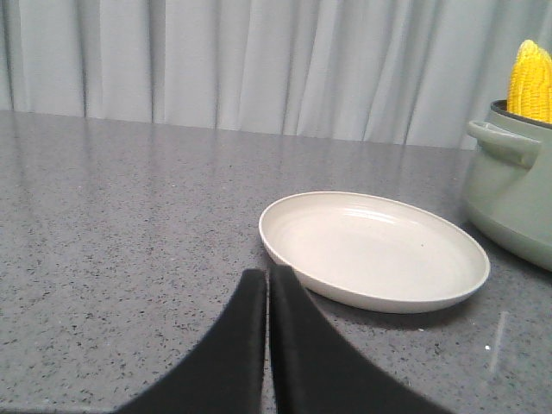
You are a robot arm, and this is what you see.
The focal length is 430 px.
Approach-axis distance from fingertips to the grey-green pot, please.
[1] 22.0 in
[2] 10.4 in
Answer: [2]
whats the distance to the cream plate from the gripper fingers
[1] 11.4 in
[2] 5.9 in
[3] 1.6 in
[4] 3.1 in
Answer: [1]
would 20 in of forward travel leave the gripper short of the corn
[1] No
[2] Yes
Answer: [1]
Relative to the gripper, how far over to the left or right is the corn?
[1] left: 10.7 in
[2] right: 10.7 in
Answer: [2]
how far left-right is the grey-green pot relative to the hand
[1] right: 8.9 in
[2] left: 8.9 in
Answer: [1]
